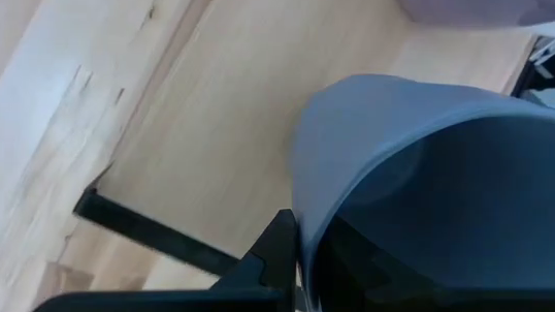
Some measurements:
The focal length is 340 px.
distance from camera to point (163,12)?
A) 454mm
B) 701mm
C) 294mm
C
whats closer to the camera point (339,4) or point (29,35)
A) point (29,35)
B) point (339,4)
B
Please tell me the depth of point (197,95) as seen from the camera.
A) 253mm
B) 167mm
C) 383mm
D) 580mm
B
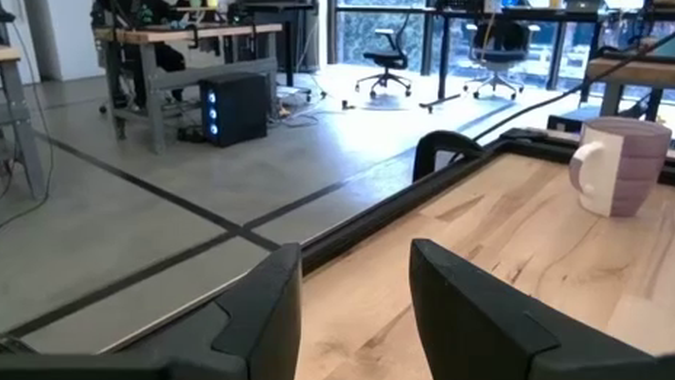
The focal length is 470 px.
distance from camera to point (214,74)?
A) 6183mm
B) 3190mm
B
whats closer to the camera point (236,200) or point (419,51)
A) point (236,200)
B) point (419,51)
A
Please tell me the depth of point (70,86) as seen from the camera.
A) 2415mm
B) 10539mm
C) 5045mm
C
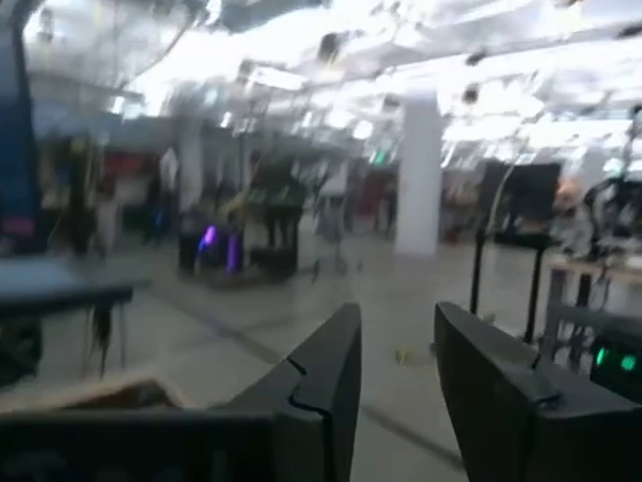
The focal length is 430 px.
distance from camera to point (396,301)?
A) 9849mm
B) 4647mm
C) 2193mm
B
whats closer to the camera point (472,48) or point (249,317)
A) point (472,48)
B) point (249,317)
B
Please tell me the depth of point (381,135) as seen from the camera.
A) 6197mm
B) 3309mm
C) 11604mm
A
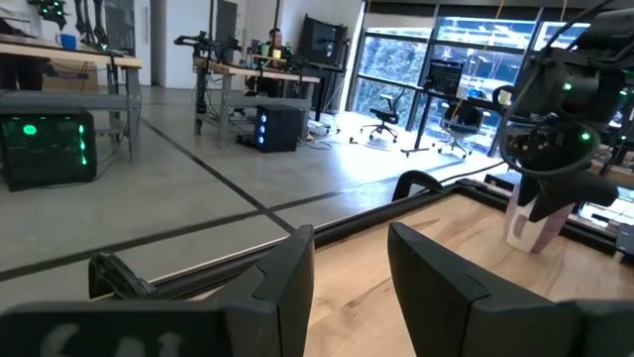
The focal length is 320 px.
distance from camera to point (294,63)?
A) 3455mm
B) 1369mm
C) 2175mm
A
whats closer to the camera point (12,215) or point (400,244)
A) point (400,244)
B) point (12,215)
A
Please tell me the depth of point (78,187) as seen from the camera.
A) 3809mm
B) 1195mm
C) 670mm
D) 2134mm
D
